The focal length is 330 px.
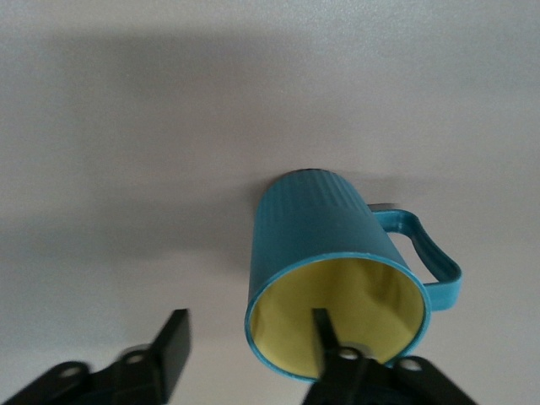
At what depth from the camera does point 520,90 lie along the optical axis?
0.607 feet

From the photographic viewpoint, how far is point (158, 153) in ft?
0.636

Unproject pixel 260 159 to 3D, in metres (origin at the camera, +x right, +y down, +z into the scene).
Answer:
(-0.007, -0.027, 0.198)

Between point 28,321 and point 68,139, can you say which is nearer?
point 68,139

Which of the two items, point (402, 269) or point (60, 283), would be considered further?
point (60, 283)

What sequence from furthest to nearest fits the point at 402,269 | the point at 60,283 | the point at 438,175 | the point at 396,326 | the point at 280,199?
1. the point at 60,283
2. the point at 438,175
3. the point at 280,199
4. the point at 396,326
5. the point at 402,269

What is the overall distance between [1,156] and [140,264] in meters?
0.105

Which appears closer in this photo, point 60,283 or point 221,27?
point 221,27

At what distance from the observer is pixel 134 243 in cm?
22.1

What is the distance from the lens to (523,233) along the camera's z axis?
0.230 meters

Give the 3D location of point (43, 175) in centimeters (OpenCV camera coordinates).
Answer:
(-13.9, -1.8, 19.7)

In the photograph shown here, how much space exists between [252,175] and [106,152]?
0.088 meters

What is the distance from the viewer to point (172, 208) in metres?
0.211

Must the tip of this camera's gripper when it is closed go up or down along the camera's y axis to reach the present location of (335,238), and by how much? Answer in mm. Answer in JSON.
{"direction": "up", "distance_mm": 45}

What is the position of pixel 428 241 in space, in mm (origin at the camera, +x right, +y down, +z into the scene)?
(91, 22, 190)

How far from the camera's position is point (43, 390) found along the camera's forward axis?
0.096 metres

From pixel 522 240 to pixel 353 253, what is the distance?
0.182 meters

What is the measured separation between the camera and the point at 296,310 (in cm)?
18.8

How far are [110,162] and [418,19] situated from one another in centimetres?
18.9

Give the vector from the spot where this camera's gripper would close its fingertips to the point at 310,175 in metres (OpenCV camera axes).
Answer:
(0.034, -0.077, 0.031)

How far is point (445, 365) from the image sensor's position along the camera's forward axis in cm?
29.1

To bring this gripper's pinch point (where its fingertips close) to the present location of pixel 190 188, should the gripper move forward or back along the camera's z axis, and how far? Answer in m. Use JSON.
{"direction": "forward", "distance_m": 0.041}

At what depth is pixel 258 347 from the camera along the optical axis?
5.93 inches

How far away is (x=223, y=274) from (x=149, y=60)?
0.145 m

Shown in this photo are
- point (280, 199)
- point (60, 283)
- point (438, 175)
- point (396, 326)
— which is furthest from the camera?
point (60, 283)

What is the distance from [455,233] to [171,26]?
0.220 metres

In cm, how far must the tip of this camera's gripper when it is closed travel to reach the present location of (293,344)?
2.6
